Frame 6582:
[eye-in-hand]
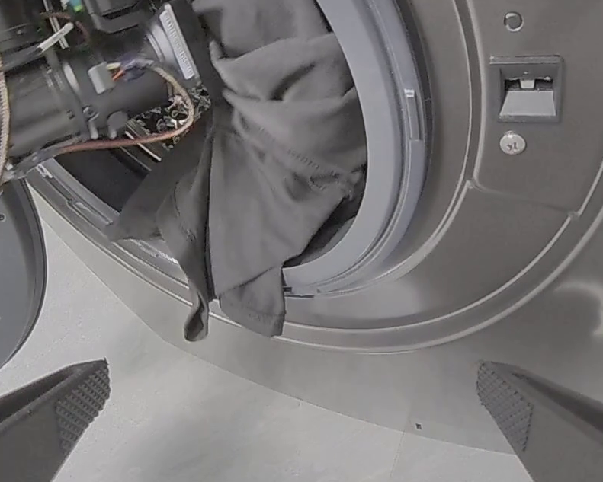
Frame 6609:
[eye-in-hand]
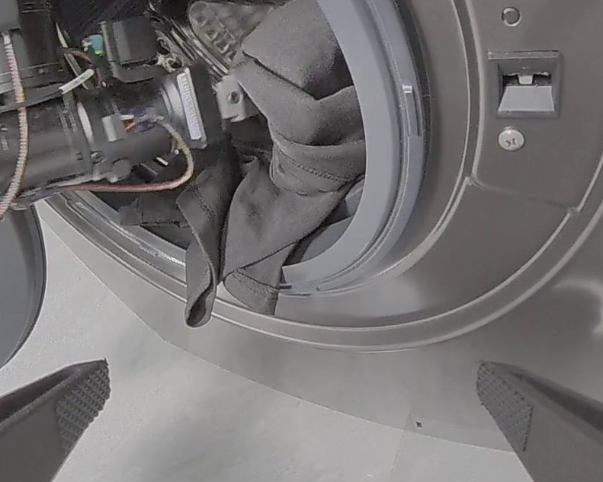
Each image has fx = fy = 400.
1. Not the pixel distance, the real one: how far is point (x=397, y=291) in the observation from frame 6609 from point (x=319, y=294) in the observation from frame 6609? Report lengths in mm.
Approx. 64 mm
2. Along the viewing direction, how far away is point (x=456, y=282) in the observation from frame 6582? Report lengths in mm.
Approx. 199 mm
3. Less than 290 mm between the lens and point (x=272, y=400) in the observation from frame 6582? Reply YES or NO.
NO
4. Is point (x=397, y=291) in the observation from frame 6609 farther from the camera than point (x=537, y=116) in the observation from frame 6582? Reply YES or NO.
YES
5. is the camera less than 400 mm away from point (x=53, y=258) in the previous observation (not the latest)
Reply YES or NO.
NO
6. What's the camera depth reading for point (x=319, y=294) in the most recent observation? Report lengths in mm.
Approx. 278 mm
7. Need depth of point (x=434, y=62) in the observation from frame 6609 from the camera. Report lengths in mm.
Approx. 113 mm
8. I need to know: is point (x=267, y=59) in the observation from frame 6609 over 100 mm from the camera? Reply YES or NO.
YES
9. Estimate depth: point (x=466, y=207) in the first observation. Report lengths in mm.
Approx. 155 mm
